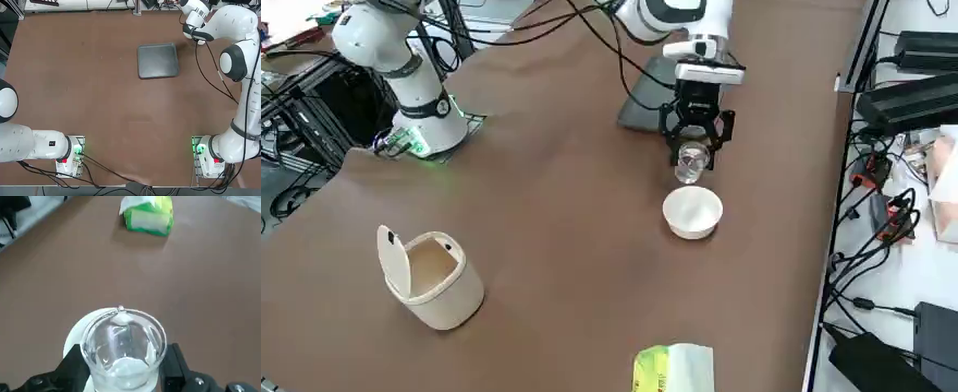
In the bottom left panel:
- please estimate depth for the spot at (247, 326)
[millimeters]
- Close to 359mm.
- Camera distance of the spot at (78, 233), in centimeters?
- About 41.5cm from the camera.
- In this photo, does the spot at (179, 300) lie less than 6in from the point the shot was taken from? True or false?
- false
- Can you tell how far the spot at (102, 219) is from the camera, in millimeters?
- I'd estimate 455mm.
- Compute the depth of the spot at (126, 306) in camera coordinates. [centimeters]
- It's about 33.8cm away.
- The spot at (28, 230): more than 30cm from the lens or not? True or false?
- true
